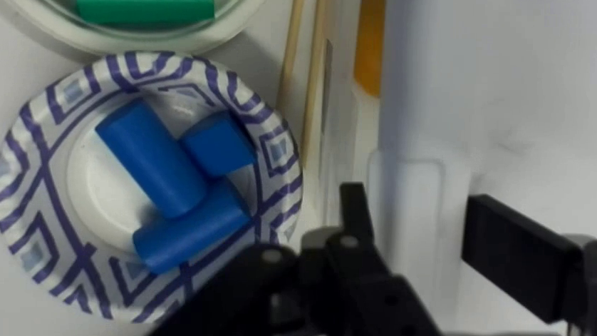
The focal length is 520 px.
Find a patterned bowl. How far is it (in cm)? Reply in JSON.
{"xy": [70, 203], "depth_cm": 28.2}
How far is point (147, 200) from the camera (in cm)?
29.3
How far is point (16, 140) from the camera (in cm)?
23.6
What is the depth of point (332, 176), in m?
0.314
